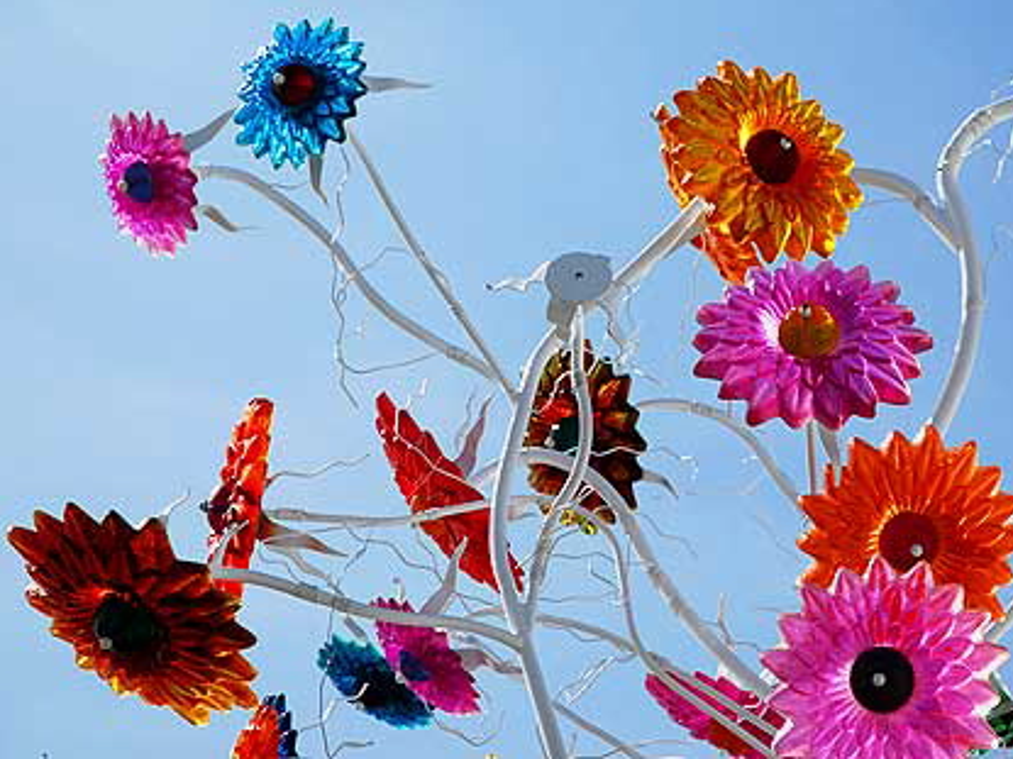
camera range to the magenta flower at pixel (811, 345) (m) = 4.56
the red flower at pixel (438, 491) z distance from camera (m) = 4.92
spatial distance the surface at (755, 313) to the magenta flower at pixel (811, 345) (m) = 0.13
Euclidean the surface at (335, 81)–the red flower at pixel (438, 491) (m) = 0.85
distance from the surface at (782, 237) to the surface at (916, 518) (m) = 0.58
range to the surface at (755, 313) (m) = 4.60
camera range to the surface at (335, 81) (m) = 4.93
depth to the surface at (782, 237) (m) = 4.51
